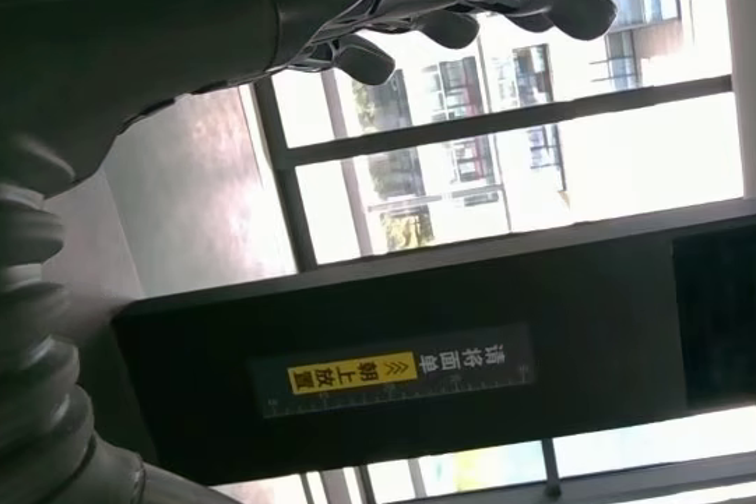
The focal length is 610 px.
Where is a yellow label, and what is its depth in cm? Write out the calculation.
Position in the image: (366, 372)
Edge pixels: (289, 382), (415, 364)
Size in the image = sqrt((415 - 289)^2 + (382 - 364)^2) = 127 px
Physical size ≈ 8.2 cm
Depth = focal length * physical size / size in the image = 610 * 8.2 / 127 = 39.4 cm
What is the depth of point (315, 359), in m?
0.377
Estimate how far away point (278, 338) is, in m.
0.375
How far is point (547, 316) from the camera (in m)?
0.363
